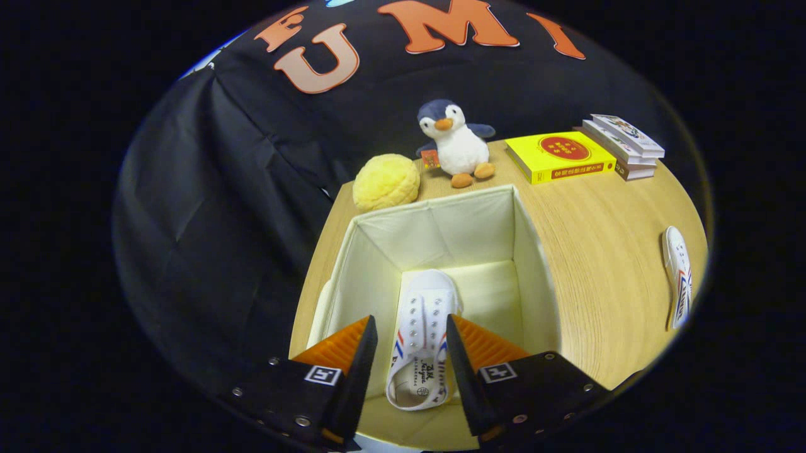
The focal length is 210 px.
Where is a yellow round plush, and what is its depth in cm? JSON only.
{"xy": [385, 182], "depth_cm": 42.1}
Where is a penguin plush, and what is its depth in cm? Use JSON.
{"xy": [455, 146], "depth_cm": 40.4}
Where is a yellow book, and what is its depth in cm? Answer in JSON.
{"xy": [561, 155], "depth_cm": 35.5}
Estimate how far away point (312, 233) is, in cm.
92.4
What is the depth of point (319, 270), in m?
0.517
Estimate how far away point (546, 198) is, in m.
0.349
